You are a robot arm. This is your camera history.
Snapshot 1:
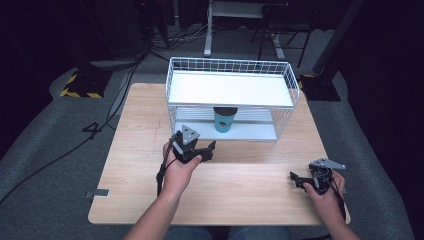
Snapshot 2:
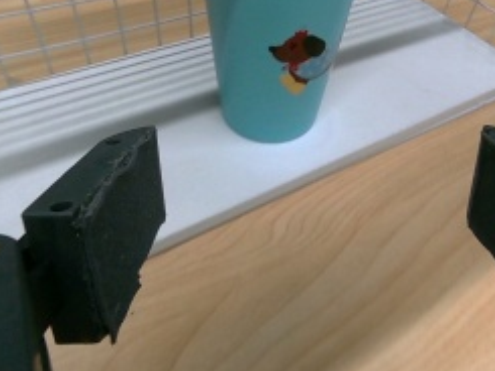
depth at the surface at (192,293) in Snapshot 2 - 217 millimeters
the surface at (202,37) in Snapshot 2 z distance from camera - 358 millimeters
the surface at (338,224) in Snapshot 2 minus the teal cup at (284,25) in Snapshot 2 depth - 42 millimeters
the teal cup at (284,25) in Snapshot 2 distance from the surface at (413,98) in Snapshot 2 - 154 millimeters
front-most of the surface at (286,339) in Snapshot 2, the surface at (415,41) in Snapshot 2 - The surface at (286,339) in Snapshot 2
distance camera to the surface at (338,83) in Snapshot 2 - 320 millimeters
